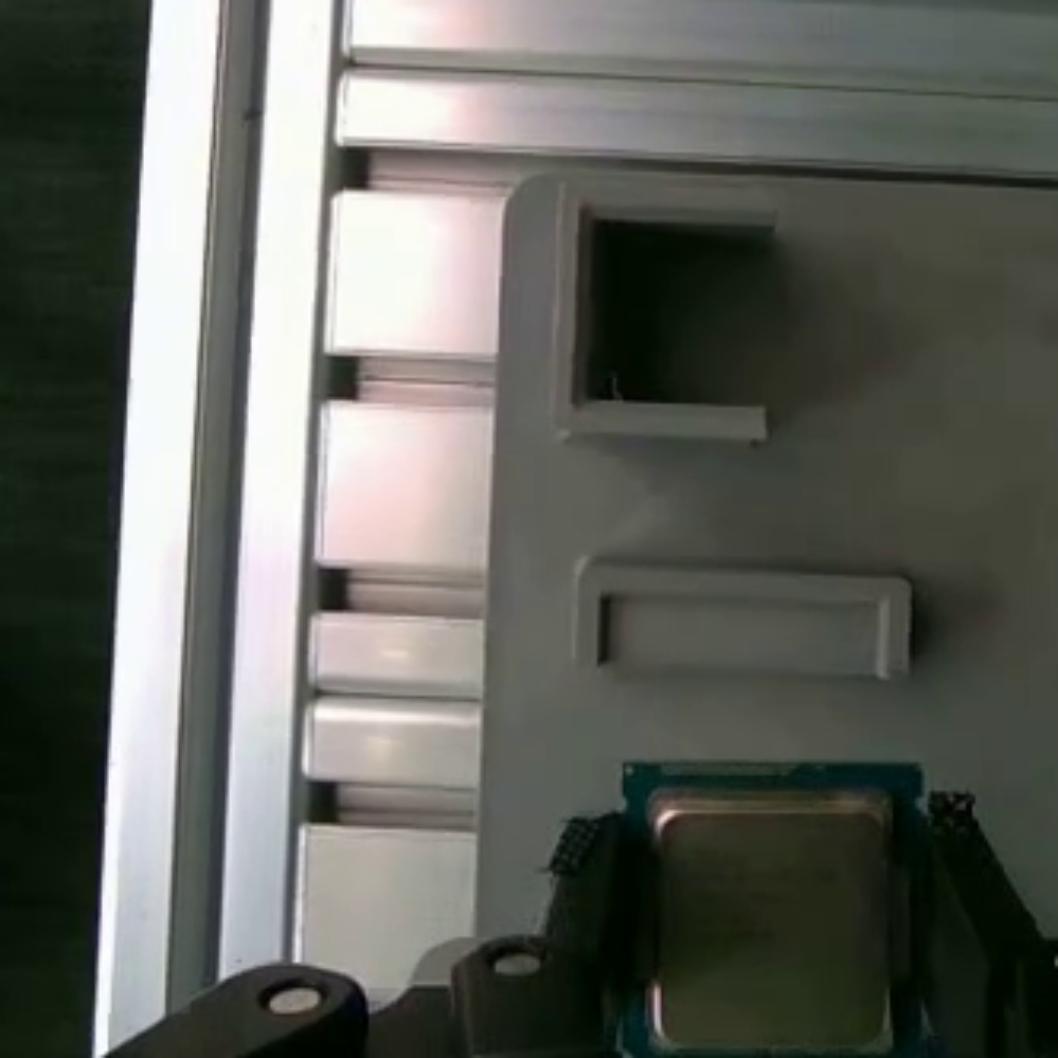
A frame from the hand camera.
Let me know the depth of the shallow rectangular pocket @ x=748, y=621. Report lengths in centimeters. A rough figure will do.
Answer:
22 centimeters.
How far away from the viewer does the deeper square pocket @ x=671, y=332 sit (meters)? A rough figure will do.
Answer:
0.23 meters.
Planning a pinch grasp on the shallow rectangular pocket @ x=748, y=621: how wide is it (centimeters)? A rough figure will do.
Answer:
2 centimeters.
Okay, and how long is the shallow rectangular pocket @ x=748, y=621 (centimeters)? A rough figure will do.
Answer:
6 centimeters.
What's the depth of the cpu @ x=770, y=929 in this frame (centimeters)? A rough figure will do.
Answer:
15 centimeters.
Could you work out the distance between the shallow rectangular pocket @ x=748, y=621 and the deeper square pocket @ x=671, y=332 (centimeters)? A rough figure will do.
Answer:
5 centimeters.
